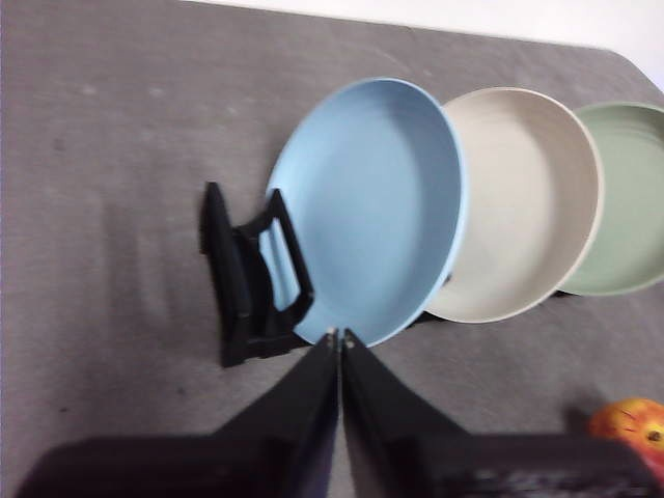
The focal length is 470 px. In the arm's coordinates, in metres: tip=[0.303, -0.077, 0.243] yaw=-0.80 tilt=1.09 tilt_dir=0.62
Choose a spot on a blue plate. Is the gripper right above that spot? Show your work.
Blue plate: at (378, 203)
Where the gripper would land: below the image
Offset right in the image ≈ 0.066 m
Offset up in the image ≈ 0.200 m
Image right, in the arm's axes = (cos(yaw), sin(yaw)) = (cos(-0.80), sin(-0.80)) = (0.697, -0.717)
Image up, in the arm's axes = (-sin(yaw), cos(yaw)) = (0.717, 0.697)
Move = offset right · image right + offset up · image up = 0.066 · (0.697, -0.717) + 0.200 · (0.717, 0.697) = (0.189, 0.092) m
Target = tip + move = (0.303, -0.077) + (0.189, 0.092) = (0.492, 0.015) m
Distance to move = √(0.189² + 0.092²) = 0.210 m
Lined up (within 0.02 m)? 0.210 ≥ 0.02, so no
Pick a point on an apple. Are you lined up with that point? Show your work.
Apple: at (632, 425)
Where the gripper would land: below the image
Offset right in the image ≈ 0.292 m
Offset up in the image ≈ 0.074 m
Image right, in the arm's axes = (cos(yaw), sin(yaw)) = (cos(-0.80), sin(-0.80)) = (0.697, -0.717)
Image up, in the arm's axes = (-sin(yaw), cos(yaw)) = (0.717, 0.697)
Move = offset right · image right + offset up · image up = 0.292 · (0.697, -0.717) + 0.074 · (0.717, 0.697) = (0.257, -0.158) m
Target = tip + move = (0.303, -0.077) + (0.257, -0.158) = (0.560, -0.235) m
Distance to move = √(0.257² + (-0.158)²) = 0.302 m
Lined up (within 0.02 m)? 0.302 ≥ 0.02, so no
